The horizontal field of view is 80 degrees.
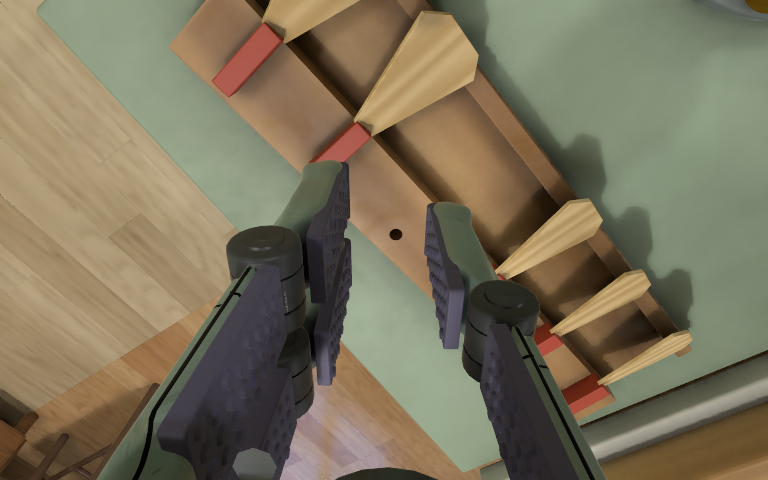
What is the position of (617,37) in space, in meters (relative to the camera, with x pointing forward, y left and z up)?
(0.273, -0.140, 0.121)

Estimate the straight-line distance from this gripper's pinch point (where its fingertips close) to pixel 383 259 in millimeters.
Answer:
215

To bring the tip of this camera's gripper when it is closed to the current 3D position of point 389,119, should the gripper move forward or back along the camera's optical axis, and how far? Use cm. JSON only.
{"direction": "forward", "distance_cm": 13.1}

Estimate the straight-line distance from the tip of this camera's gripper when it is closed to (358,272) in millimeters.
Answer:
222

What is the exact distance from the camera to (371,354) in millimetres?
393

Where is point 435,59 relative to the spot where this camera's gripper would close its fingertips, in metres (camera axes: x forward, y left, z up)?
(0.111, -0.026, 0.101)

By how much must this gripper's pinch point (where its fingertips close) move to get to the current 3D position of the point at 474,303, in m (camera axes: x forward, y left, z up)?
(-0.036, -0.018, -0.009)

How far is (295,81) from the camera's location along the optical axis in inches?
10.20

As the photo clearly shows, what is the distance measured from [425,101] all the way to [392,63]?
0.03 metres

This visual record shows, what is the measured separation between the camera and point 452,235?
0.12 metres

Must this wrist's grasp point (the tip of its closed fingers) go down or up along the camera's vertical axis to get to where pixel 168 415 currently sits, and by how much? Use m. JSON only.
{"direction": "down", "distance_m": 0.017}

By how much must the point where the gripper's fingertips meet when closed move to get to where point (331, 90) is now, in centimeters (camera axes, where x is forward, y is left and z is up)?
(13.4, 3.2, 9.2)

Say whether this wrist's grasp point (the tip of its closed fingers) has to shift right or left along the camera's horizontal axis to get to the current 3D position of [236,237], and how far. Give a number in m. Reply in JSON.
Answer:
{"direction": "left", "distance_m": 0.031}

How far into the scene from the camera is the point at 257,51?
9.32 inches

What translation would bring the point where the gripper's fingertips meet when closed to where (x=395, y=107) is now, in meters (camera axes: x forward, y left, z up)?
(0.126, -0.005, 0.079)

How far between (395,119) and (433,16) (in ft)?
0.20

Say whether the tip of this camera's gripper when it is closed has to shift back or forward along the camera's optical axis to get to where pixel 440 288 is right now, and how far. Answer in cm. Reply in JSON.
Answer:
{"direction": "back", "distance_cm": 2.1}

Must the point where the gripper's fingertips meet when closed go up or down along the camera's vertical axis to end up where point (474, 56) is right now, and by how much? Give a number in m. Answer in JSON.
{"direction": "up", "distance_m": 0.105}

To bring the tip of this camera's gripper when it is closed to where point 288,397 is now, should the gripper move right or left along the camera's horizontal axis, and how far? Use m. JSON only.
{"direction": "left", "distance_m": 0.021}

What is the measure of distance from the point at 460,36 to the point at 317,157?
10.2 cm
